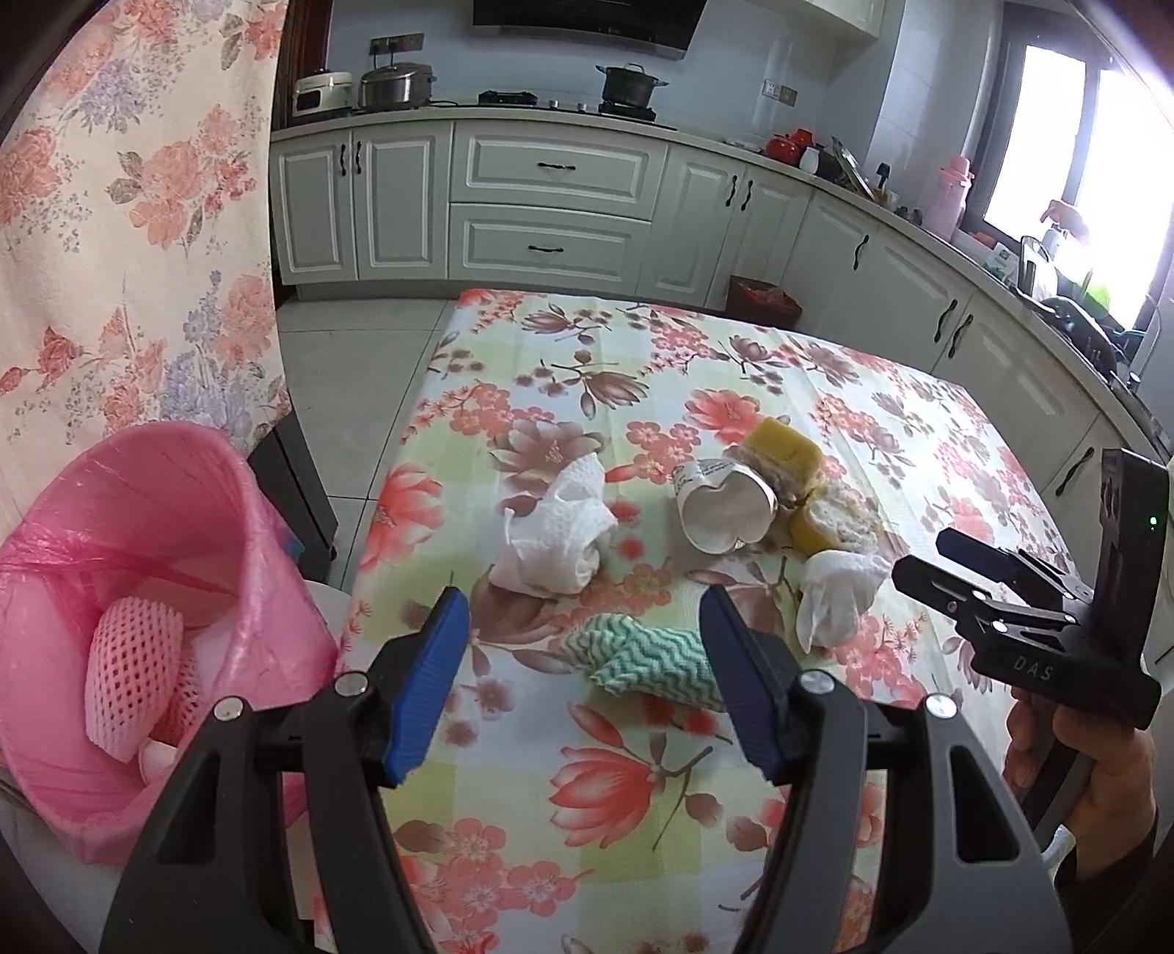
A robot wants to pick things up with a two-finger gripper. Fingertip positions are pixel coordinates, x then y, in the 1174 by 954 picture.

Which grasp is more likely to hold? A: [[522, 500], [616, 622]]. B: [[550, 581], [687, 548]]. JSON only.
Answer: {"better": "A", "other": "finger_hits_object"}

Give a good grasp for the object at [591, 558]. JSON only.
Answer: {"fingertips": [[477, 581], [627, 531]]}

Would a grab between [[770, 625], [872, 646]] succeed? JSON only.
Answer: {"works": true}

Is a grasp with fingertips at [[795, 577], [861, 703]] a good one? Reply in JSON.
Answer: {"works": false, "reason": "slips"}

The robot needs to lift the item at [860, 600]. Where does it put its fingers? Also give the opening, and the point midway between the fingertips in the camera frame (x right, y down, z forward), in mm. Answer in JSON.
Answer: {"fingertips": [[797, 542], [867, 660]], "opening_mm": 90, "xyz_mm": [151, 71, 239]}

